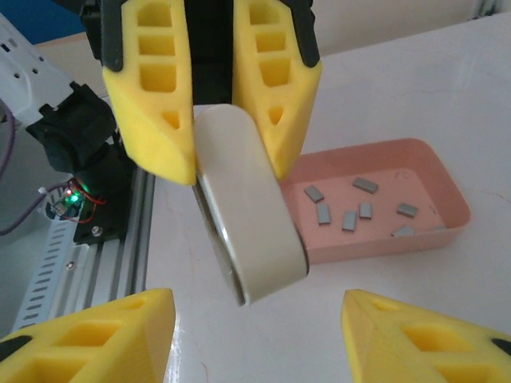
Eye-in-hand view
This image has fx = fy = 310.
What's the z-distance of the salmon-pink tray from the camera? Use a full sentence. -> Judging by eye, the salmon-pink tray is 32.4 cm from the camera.
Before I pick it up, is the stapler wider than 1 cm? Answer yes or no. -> Yes
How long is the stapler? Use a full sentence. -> The estimate for the length of the stapler is 5.9 cm.
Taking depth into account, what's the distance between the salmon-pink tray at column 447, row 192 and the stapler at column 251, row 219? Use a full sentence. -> The 3D distance between the salmon-pink tray and the stapler comes to 30.7 cm.
